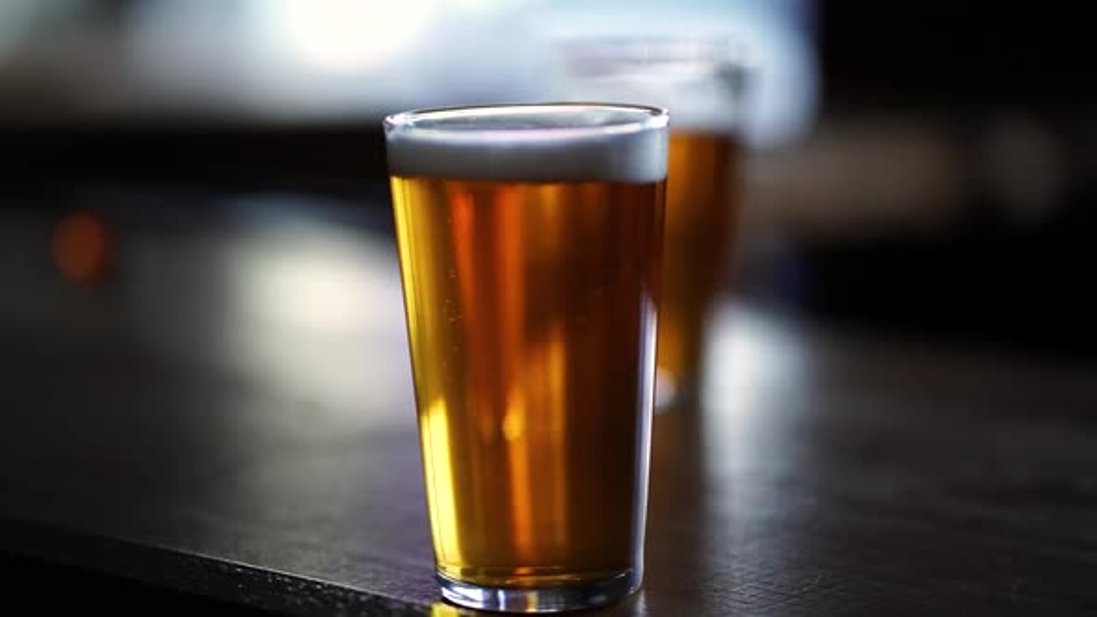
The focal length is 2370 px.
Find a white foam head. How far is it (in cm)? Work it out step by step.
Pixel: (530, 142)
Opposite edges: (389, 145), (664, 142)
Span in the image = √((664 − 389)² + (145 − 142)²) = 275 px
True span ≈ 8.2 cm
Distance from the camera = focal length × true span / span in the image = 2370 × 8.2 / 275 = 70.7 cm
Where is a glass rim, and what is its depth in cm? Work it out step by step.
Pixel: (517, 108)
Opposite edges: (383, 123), (666, 116)
Span in the image = √((666 − 383)² + (123 − 116)²) = 283 px
True span ≈ 8.6 cm
Distance from the camera = focal length × true span / span in the image = 2370 × 8.6 / 283 = 72.0 cm
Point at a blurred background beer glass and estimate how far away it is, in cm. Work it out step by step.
Pixel: (690, 171)
Opposite edges: (660, 38), (694, 398)
Span in the image = √((694 − 660)² + (398 − 38)²) = 362 px
True span ≈ 15.9 cm
Distance from the camera = focal length × true span / span in the image = 2370 × 15.9 / 362 = 104.1 cm
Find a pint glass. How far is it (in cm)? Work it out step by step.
Pixel: (530, 342)
Opposite edges: (527, 108), (541, 610)
Span in the image = √((541 − 527)² + (610 − 108)²) = 502 px
True span ≈ 15.1 cm
Distance from the camera = focal length × true span / span in the image = 2370 × 15.1 / 502 = 71.3 cm
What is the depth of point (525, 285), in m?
0.705
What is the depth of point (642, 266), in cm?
71.8
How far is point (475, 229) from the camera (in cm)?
70.2
